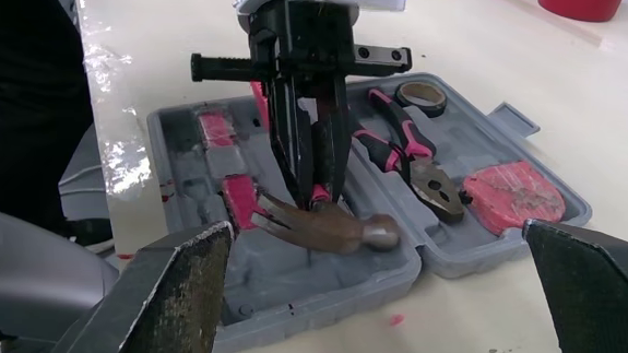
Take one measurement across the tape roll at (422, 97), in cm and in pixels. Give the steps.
Actual size ≈ 4.2 cm
Endpoints: (399, 87), (445, 107)
Size in pixels = √((445 - 399)² + (107 - 87)²) = 50 px
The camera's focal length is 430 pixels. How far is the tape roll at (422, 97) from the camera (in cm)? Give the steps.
Depth = focal length · actual size / size in pixels = 430 · 4.2 / 50 = 36.1 cm
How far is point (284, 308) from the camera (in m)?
0.198
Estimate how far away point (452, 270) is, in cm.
23.1
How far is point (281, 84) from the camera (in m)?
0.214
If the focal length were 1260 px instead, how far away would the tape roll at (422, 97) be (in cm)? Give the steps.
Depth = focal length · actual size / size in pixels = 1260 · 4.2 / 50 = 105.8 cm
